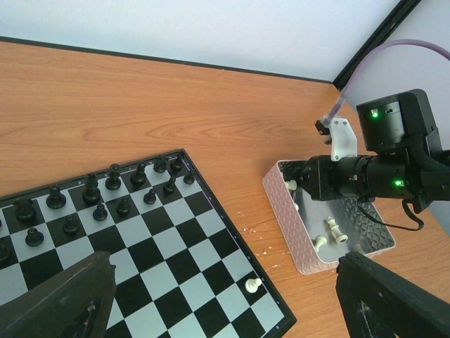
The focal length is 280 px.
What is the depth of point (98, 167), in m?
0.371
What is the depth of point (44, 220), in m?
0.292
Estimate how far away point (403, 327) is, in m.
0.061
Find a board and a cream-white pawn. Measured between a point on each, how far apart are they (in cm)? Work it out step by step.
Board: at (181, 258), depth ≈ 32.4 cm
Cream-white pawn: at (339, 237), depth ≈ 43.7 cm
Difference across the image ≈ 23.6 cm
Depth difference = 43.7 - 32.4 = 11.3 cm
Distance = sqrt(difference across the image^2 + depth difference^2) = sqrt(23.6^2 + 11.3^2) = 26.2 cm
